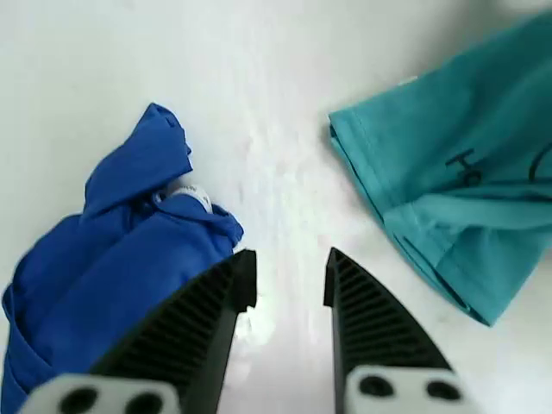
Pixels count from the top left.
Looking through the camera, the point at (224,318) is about 10.5 centimeters away.
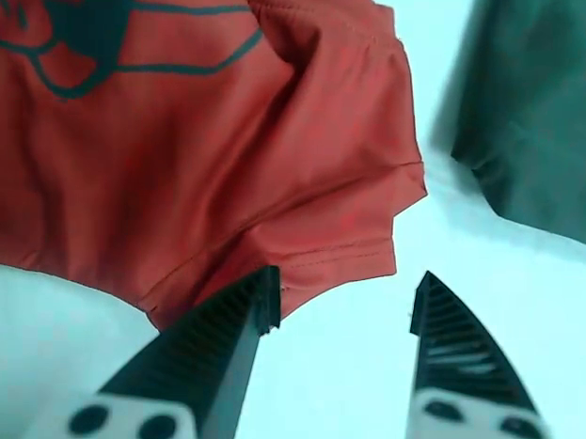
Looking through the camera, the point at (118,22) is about 16.3 centimeters away.
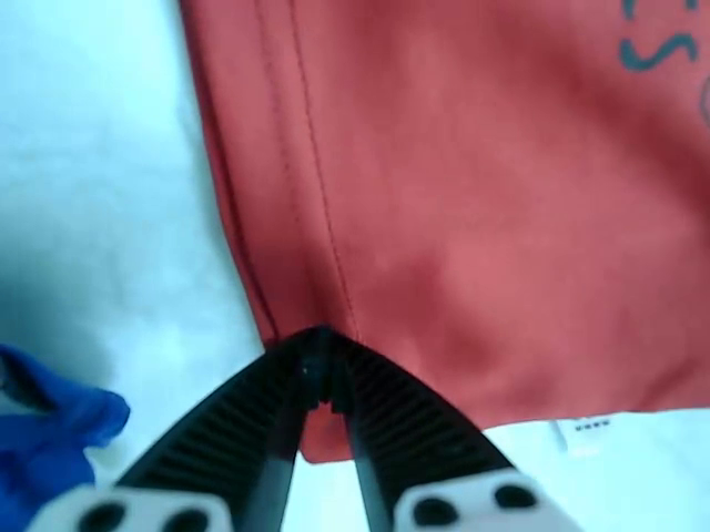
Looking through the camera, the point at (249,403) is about 9.9 centimeters away.
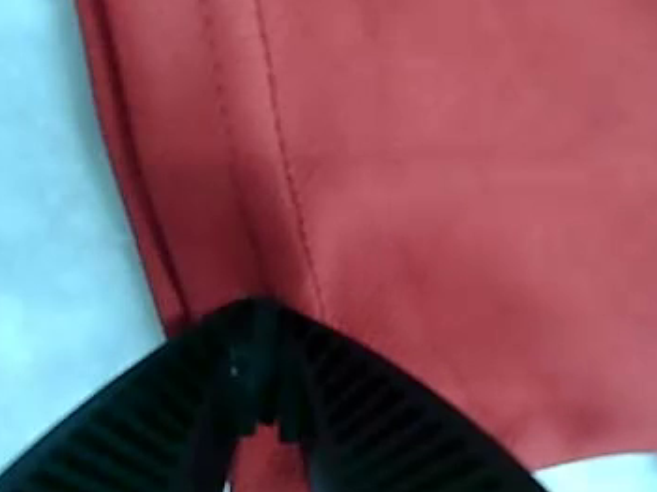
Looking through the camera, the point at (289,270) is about 13.1 centimeters away.
